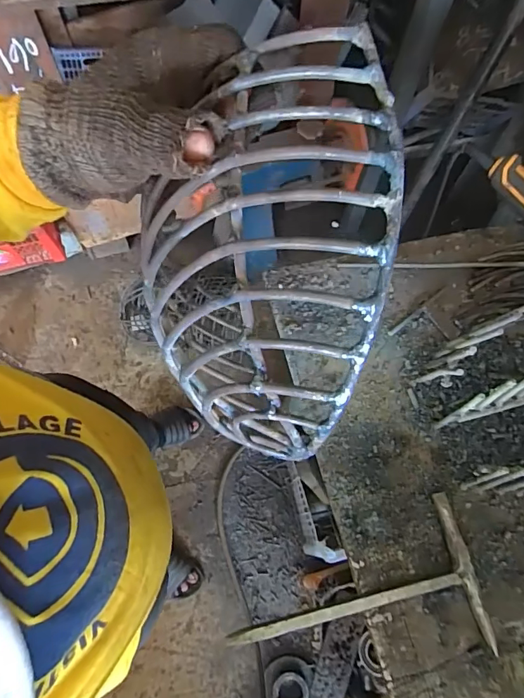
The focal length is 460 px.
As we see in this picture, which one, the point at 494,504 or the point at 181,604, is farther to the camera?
the point at 181,604

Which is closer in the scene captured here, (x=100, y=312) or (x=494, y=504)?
(x=494, y=504)

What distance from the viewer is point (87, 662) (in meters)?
0.279

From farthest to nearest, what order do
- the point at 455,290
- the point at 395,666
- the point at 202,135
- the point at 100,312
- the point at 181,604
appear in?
the point at 100,312, the point at 181,604, the point at 455,290, the point at 395,666, the point at 202,135

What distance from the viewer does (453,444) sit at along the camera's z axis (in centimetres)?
43.9

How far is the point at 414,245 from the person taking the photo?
0.512 meters

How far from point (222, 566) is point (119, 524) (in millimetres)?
974

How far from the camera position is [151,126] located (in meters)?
0.218

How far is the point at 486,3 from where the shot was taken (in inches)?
43.94

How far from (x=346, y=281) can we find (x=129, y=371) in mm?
993

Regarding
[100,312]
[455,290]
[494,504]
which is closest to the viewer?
[494,504]

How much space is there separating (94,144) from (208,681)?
1235 millimetres

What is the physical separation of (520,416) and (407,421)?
0.382 ft

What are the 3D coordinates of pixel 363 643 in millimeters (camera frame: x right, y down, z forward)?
(214, 623, 942)

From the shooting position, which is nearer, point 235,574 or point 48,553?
point 48,553

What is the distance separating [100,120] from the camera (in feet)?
0.777

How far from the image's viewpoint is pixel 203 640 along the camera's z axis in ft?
3.618

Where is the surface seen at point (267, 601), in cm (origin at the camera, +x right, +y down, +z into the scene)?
(1.3, 64.0, 113.3)

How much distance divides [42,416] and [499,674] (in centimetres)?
41.8

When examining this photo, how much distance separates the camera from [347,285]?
19.18 inches

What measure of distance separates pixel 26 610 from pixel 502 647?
375mm

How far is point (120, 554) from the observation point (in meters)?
0.298

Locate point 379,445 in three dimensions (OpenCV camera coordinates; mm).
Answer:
(111, 92, 432)
